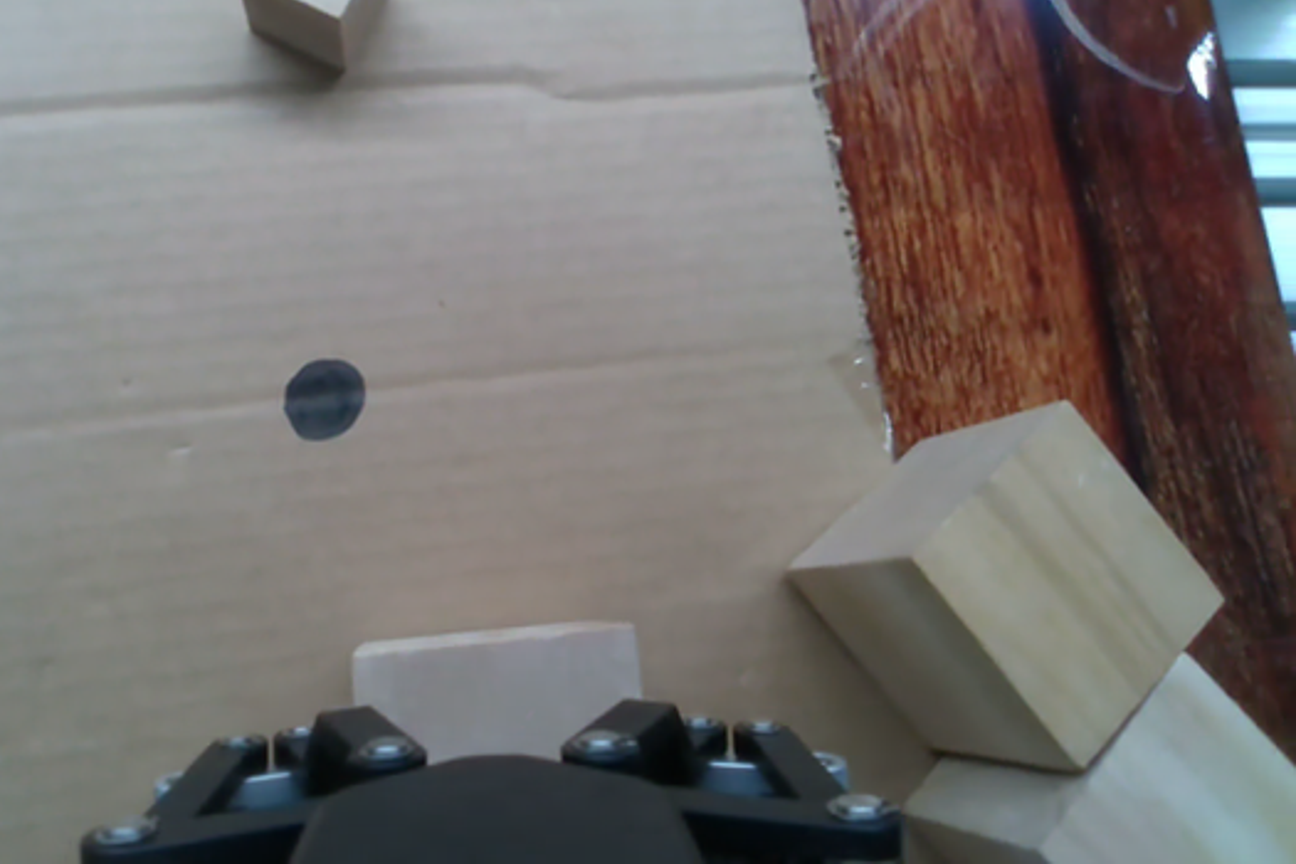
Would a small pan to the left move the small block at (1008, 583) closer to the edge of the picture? yes
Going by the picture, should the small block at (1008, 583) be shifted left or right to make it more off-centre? right
